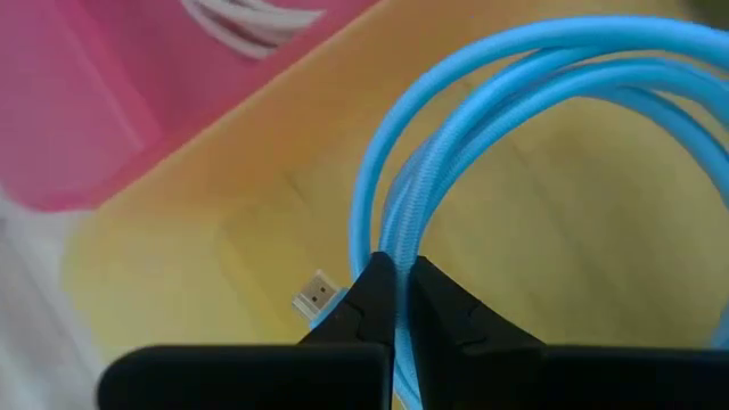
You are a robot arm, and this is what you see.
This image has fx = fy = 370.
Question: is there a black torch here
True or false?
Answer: false

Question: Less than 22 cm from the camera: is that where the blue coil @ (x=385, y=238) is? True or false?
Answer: true

